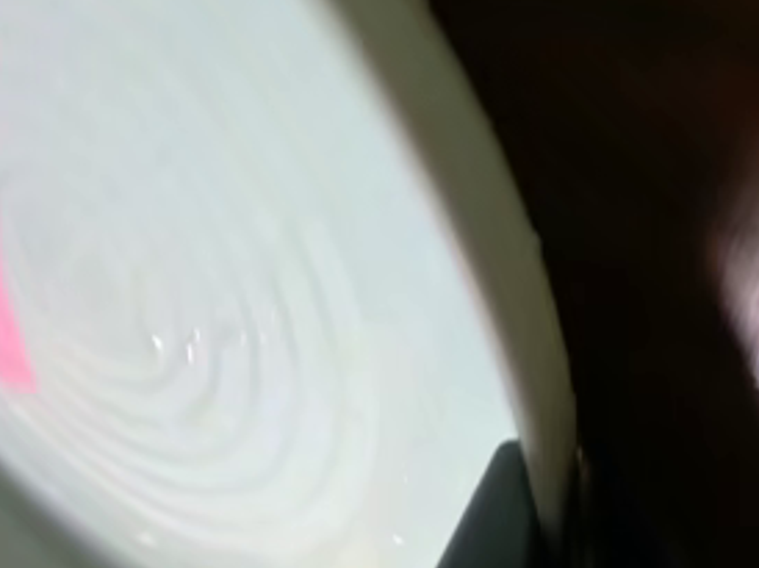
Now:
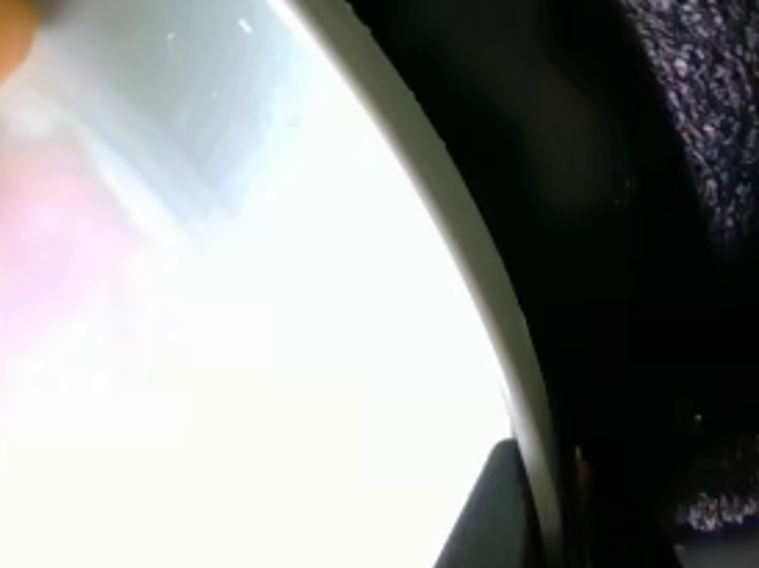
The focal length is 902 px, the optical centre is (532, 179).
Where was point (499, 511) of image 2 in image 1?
on the gripper
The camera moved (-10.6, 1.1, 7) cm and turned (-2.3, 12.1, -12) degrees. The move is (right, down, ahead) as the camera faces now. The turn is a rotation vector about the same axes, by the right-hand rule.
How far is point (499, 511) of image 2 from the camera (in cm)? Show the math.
Match in image 1: it moves with the camera, so can't triangulate
Depth ≈ 7.5 cm
